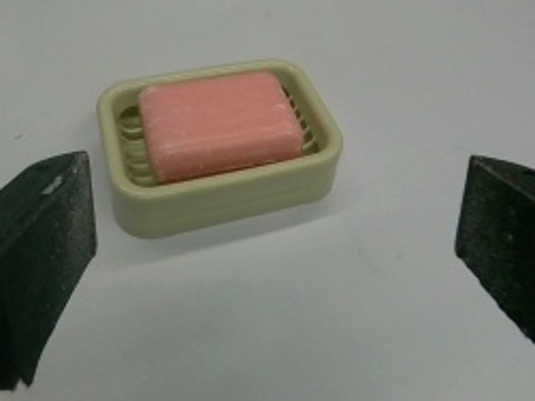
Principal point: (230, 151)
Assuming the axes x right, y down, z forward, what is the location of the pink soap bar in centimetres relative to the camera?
-0.4, -1.2, 22.7
